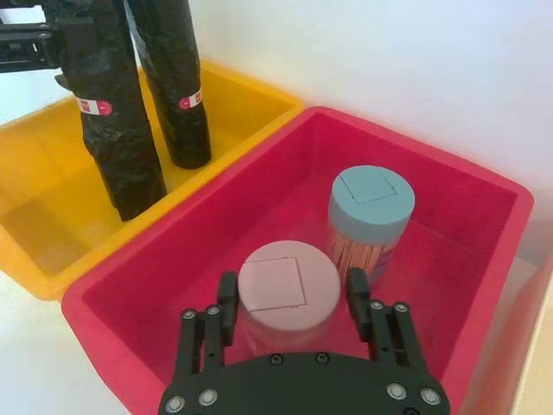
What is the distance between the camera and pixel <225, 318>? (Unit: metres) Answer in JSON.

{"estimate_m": 0.141}

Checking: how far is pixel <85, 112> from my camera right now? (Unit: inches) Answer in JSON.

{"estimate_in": 8.7}

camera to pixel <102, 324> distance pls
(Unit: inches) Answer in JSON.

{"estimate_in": 6.3}

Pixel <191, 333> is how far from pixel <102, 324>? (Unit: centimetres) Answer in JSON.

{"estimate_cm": 5.9}

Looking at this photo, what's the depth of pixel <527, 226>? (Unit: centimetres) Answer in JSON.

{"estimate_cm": 26.2}

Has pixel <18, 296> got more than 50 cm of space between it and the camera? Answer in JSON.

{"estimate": false}

